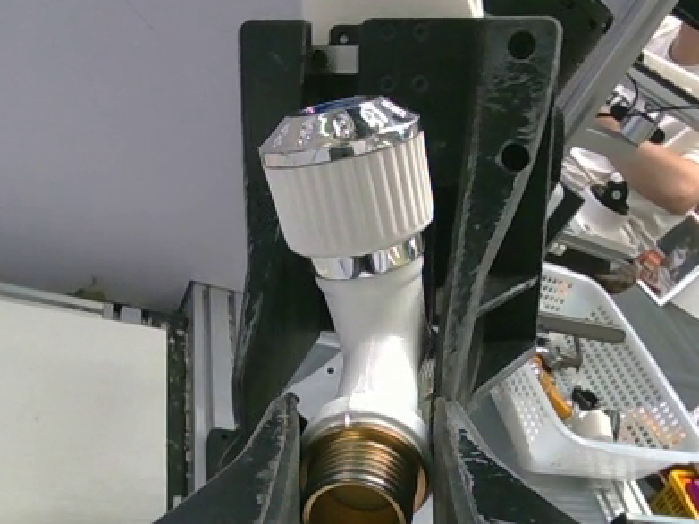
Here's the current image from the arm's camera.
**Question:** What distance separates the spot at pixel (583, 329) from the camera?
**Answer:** Estimated at 980 mm.

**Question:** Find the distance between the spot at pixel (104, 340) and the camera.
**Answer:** The spot at pixel (104, 340) sits about 701 mm away.

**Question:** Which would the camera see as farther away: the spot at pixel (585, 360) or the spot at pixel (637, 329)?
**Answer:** That's the spot at pixel (637, 329).

